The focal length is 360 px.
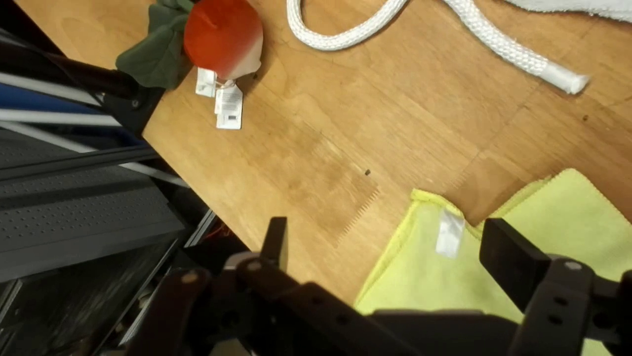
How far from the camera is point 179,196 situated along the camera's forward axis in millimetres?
1470

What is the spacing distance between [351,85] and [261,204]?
0.16 metres

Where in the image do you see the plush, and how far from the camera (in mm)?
(222,37), 324 mm

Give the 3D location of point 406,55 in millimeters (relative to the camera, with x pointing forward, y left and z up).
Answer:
(327, -80, 112)

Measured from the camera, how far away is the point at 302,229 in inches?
14.88

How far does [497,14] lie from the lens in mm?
296

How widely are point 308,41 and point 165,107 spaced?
0.658 ft

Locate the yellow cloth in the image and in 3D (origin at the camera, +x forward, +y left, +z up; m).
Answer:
(429, 284), at (0.326, -0.101, -0.094)

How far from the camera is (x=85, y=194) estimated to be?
1143mm

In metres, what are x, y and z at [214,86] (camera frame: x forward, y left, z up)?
(0.356, 0.101, 0.092)

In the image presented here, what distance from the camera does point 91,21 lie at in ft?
1.58

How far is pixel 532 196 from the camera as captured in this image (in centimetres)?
28.1

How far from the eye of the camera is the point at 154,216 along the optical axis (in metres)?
1.31

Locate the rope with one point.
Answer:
(513, 52)

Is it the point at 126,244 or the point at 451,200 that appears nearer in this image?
the point at 451,200

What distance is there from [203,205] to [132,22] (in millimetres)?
1045

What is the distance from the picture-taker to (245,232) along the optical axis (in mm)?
407

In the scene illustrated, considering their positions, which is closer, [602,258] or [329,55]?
[602,258]

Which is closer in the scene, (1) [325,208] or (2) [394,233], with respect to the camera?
(2) [394,233]

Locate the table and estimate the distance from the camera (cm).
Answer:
[306,162], 37.1 cm

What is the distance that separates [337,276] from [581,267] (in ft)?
0.88
